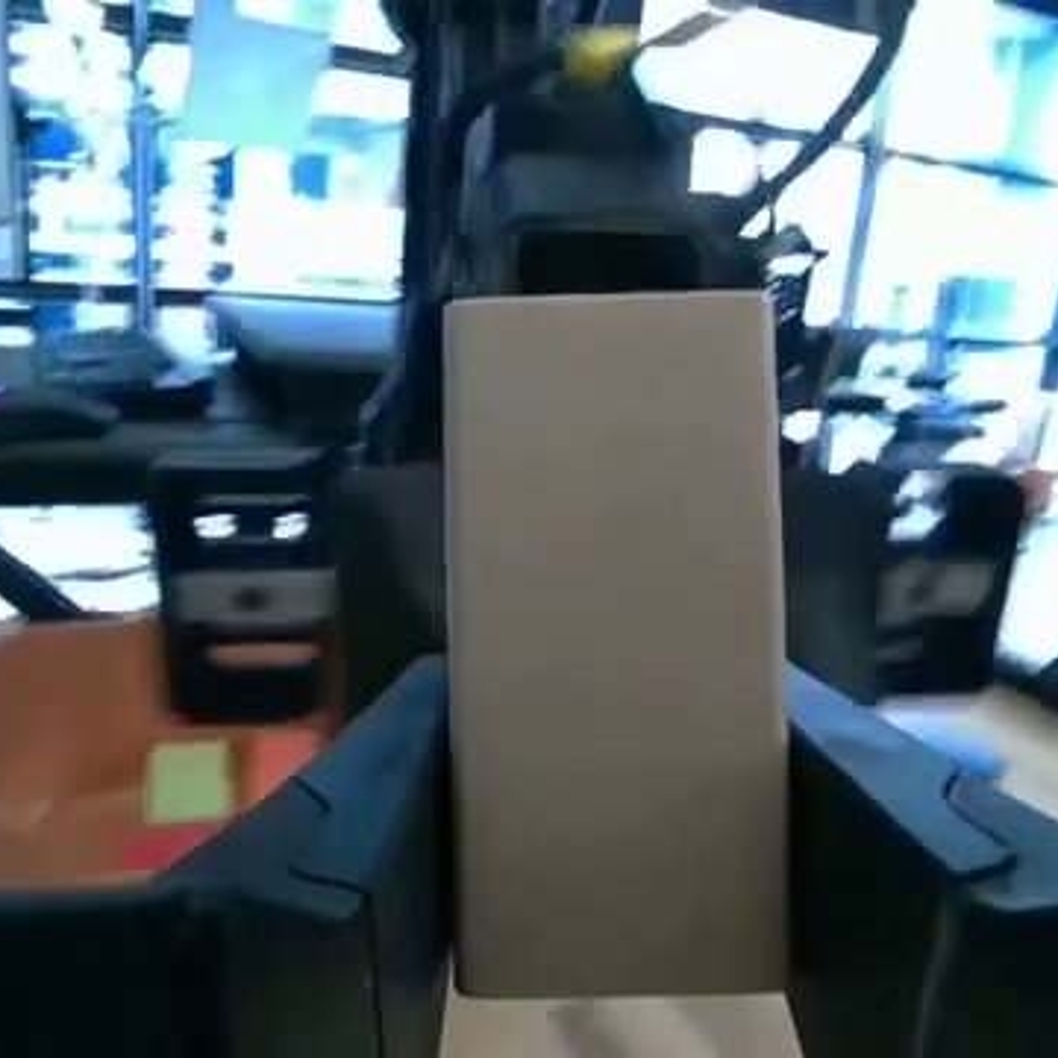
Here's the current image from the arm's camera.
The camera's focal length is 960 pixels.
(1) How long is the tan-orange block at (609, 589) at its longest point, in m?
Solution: 0.061 m.
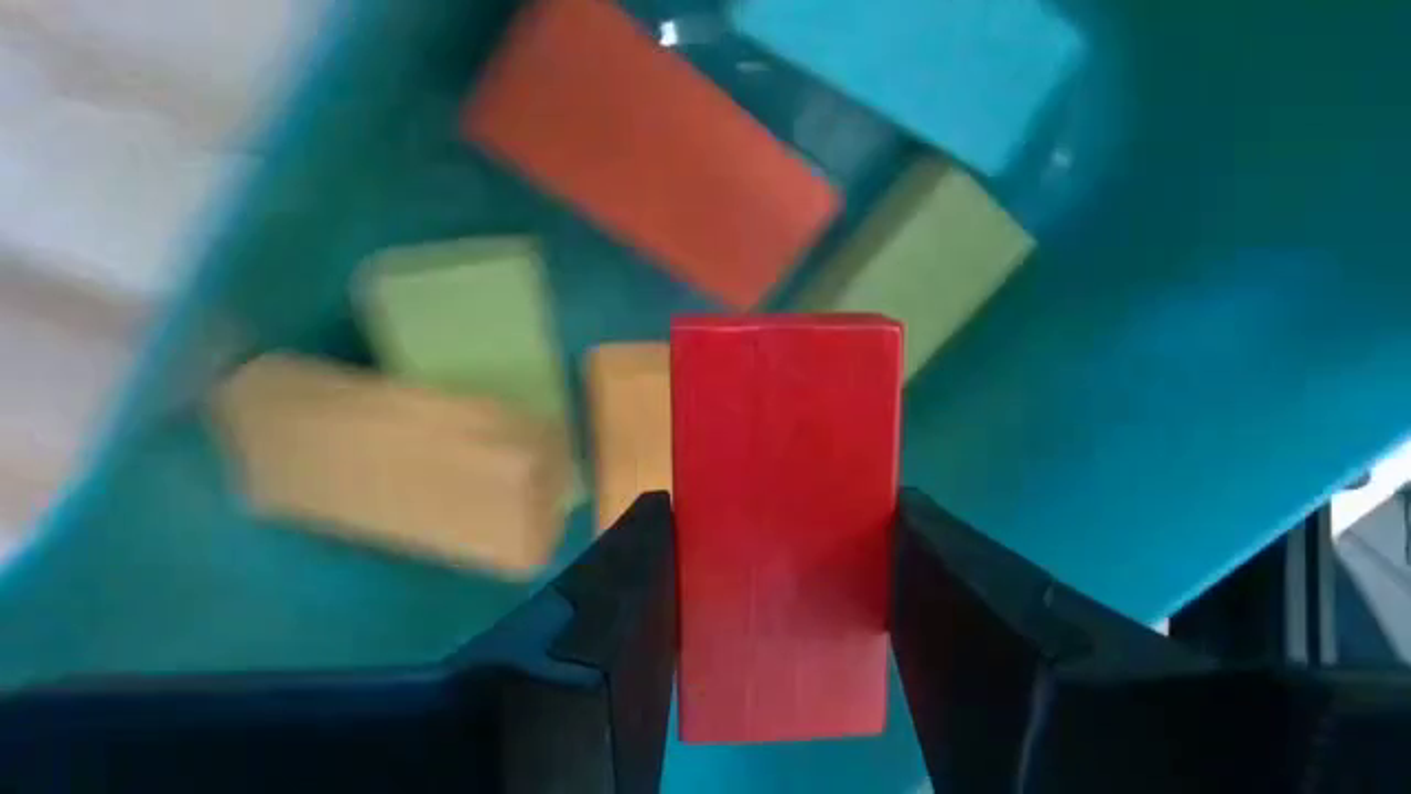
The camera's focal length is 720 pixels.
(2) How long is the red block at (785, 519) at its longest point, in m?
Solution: 0.059 m.
